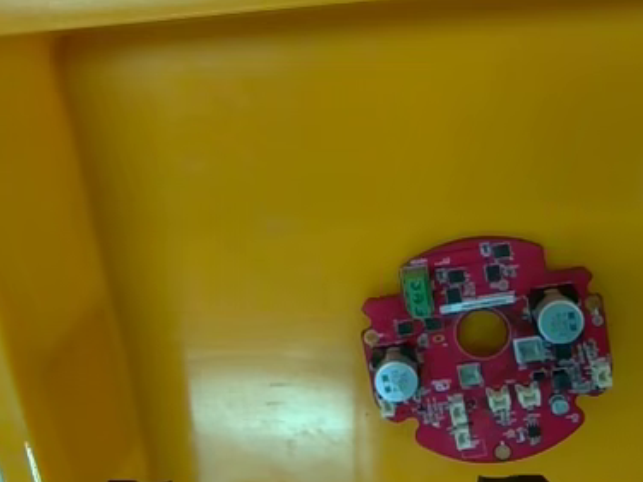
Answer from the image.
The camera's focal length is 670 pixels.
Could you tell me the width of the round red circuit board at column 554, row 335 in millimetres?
92
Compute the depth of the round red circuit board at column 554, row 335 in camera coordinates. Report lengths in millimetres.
236
